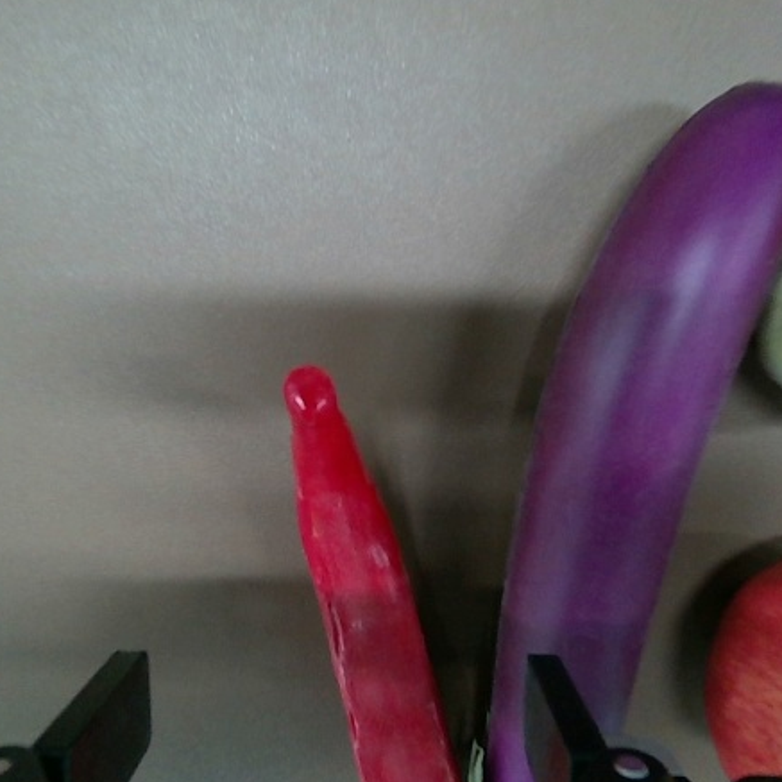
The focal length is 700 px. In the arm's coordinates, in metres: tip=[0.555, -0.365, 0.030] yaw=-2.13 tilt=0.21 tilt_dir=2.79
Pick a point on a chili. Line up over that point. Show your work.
Chili: pixel (367, 646)
Where the gripper would land: (338, 631)
Gap right in the image ≈ 0.008 m
Gap up in the image ≈ -0.005 m
Image right, in the arm's axes = (cos(yaw), sin(yaw)) = (cos(-2.13), sin(-2.13)) = (-0.531, -0.848)
Image up, in the arm's axes = (-sin(yaw), cos(yaw)) = (0.848, -0.531)
Move = gap right · image right + gap up · image up = 0.008 · (-0.531, -0.848) + (-0.005) · (0.848, -0.531) = (-0.008, -0.004) m
Goal = tip + move = (0.555, -0.365) + (-0.008, -0.004) = (0.547, -0.369) m
Distance to move = √((-0.008)² + (-0.004)²) = 0.009 m
Already lined up (within 0.02 m)? 0.009 < 0.02, so yes
